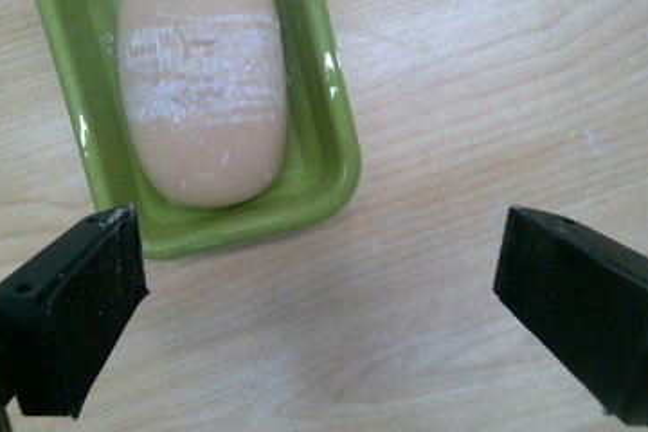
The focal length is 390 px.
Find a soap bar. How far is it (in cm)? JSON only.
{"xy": [200, 58], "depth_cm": 12.4}
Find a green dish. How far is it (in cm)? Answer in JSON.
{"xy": [308, 193], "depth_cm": 14.4}
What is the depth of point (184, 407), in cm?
18.0
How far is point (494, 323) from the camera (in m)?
0.171
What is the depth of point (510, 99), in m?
0.160
